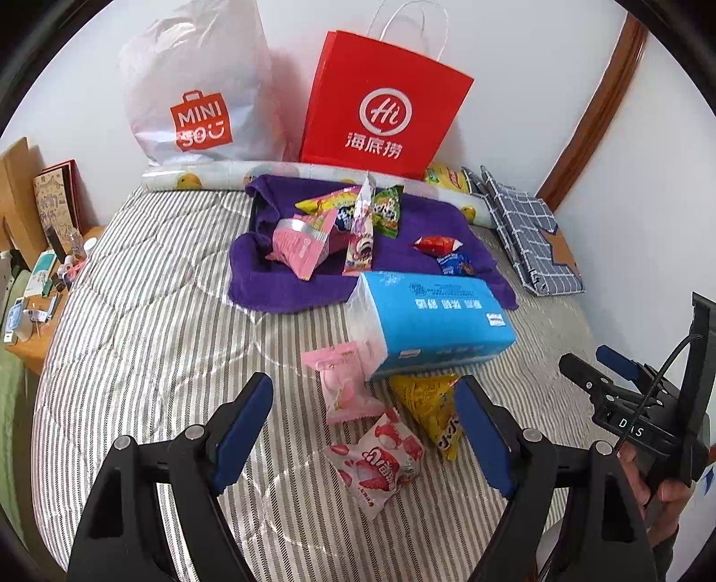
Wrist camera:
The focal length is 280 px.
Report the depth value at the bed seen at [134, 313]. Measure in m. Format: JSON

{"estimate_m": 0.202}

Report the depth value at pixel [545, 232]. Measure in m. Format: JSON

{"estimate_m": 0.545}

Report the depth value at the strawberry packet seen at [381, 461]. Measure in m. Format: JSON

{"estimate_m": 0.171}

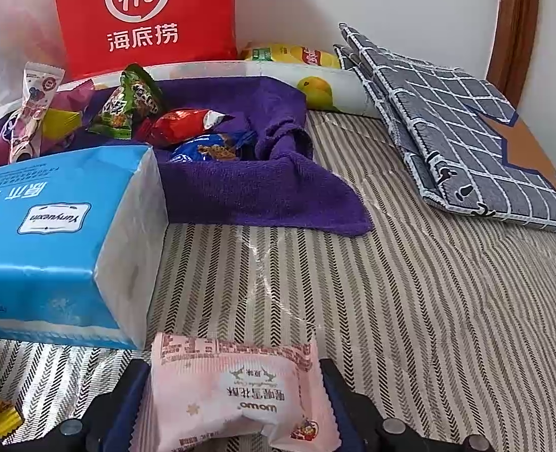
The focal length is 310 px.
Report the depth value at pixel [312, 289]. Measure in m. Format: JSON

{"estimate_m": 0.150}

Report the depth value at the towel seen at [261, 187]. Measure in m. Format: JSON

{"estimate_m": 0.166}

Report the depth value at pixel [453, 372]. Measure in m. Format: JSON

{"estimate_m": 0.122}

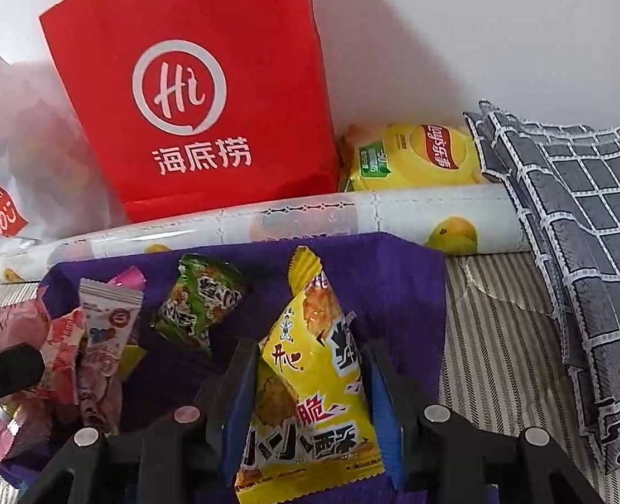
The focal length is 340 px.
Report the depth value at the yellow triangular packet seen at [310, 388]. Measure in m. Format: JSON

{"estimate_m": 0.094}

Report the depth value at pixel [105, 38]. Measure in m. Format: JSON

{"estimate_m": 0.196}

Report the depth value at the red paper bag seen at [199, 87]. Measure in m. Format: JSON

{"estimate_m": 0.232}

